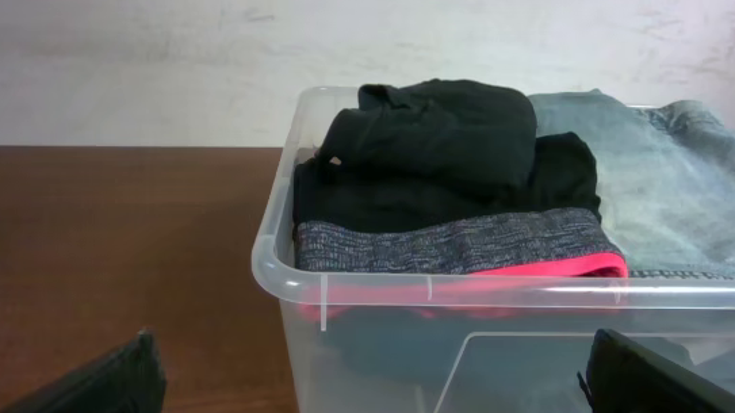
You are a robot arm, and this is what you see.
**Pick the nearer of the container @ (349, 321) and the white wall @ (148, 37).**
the container

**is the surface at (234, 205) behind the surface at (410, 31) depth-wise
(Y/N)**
N

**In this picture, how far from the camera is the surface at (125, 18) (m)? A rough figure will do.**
0.52 metres

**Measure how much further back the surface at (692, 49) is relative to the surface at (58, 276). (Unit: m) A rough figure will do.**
0.26 metres

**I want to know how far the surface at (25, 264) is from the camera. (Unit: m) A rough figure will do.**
0.38 metres

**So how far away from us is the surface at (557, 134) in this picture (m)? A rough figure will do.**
0.33 metres

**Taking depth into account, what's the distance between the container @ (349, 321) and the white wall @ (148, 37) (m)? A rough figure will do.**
0.50 metres

